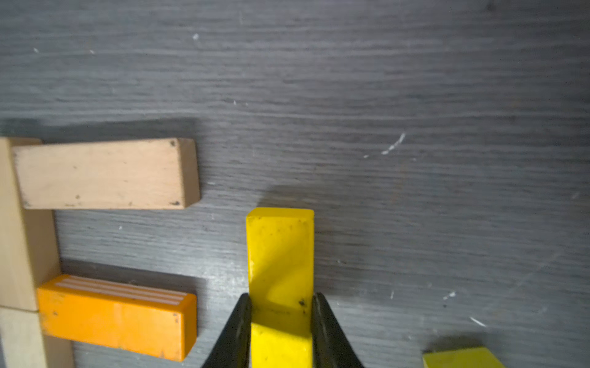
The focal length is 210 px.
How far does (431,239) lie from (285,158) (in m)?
0.075

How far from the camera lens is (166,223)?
0.111 m

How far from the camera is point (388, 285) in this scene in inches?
3.90

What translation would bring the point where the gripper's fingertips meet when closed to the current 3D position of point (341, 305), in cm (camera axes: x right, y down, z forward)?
(2.7, 0.6, 0.8)

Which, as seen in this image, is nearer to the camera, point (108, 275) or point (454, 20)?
point (454, 20)

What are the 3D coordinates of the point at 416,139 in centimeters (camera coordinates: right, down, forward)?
(5.6, -1.9, 8.8)

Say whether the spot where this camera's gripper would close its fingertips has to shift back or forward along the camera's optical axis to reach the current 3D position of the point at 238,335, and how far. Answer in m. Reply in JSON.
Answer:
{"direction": "back", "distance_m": 0.027}

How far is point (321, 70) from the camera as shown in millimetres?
90

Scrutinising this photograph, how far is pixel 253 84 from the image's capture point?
95 millimetres

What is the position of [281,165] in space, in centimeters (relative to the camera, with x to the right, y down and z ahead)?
(-0.2, -0.9, 9.8)

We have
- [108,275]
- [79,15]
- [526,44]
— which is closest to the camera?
[526,44]

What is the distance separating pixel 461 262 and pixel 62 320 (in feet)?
0.685

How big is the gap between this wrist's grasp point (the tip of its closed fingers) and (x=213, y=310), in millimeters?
48

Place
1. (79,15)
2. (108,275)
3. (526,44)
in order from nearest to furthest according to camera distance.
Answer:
1. (526,44)
2. (79,15)
3. (108,275)

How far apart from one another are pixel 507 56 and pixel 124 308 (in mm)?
203

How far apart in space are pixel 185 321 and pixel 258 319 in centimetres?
4.5

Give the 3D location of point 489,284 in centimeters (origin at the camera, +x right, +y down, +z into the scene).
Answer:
(9.2, 4.1, 9.2)

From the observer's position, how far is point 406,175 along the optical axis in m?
0.091

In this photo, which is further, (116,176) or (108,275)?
(108,275)

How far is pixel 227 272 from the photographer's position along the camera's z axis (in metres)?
0.110

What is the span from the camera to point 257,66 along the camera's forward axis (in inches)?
3.68

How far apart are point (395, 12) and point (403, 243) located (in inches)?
3.61

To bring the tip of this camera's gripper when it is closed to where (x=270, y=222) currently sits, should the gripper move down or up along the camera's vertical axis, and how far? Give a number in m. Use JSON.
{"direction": "up", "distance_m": 0.037}

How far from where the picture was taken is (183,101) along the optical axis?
0.101 metres

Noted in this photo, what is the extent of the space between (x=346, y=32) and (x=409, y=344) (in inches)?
5.48

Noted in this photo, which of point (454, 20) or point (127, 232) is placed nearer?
point (454, 20)

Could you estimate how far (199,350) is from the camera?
4.73 inches
